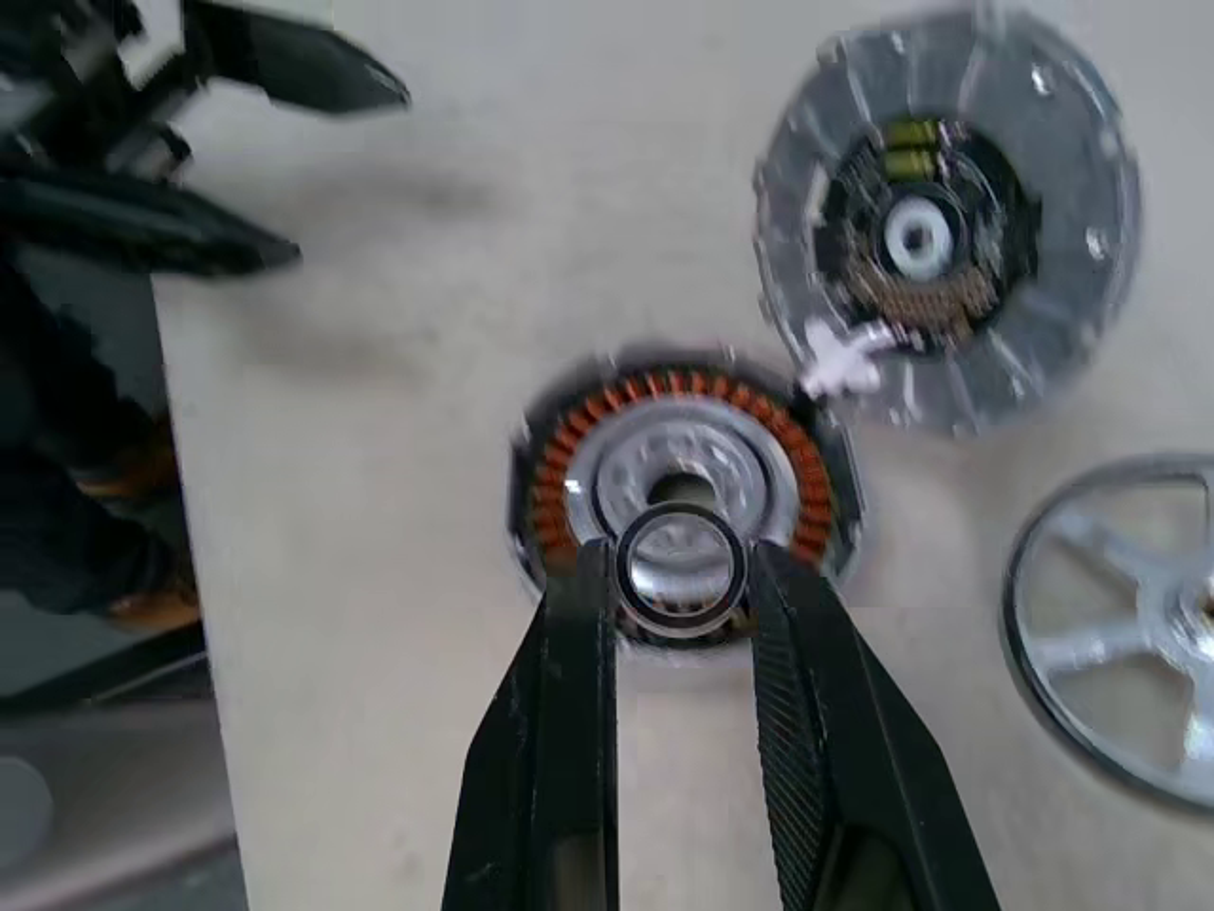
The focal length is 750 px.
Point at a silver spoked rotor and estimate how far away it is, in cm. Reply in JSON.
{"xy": [1110, 570], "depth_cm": 17.2}
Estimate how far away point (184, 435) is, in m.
0.22
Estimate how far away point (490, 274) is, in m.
0.25
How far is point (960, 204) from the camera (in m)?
0.15
